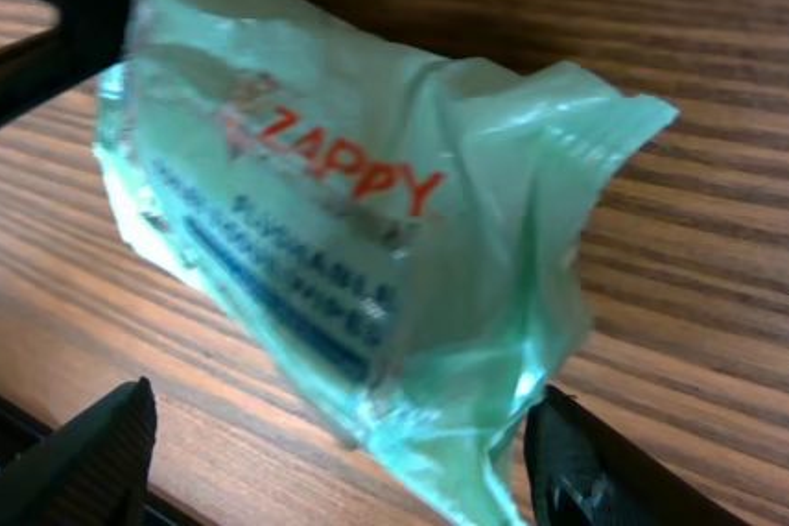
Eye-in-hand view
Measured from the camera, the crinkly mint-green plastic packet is 8.3 cm away.
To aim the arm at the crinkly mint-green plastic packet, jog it 0.2 cm right and 3.8 cm up.
